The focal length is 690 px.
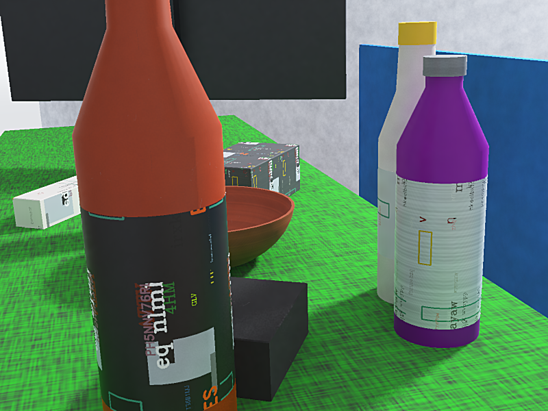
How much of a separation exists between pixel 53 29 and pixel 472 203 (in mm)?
878

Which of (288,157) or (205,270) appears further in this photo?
(288,157)

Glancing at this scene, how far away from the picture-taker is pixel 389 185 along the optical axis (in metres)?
0.559

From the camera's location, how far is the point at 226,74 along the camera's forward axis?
1.094 m

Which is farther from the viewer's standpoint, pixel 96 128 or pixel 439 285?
pixel 439 285

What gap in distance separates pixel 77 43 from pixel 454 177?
0.839m

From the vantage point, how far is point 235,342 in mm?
437

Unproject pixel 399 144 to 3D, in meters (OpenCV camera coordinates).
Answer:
(0.090, -0.044, 0.495)

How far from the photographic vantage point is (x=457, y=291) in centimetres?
49.3

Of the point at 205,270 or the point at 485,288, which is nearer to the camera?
the point at 205,270

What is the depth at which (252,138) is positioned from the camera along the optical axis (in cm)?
138.3

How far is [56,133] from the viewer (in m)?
1.533

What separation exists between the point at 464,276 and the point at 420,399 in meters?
0.100

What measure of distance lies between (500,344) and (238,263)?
255mm

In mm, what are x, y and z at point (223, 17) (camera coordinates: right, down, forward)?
(-79, -294, 1070)

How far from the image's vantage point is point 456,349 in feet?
1.647

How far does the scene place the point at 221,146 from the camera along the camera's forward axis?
35.2 centimetres
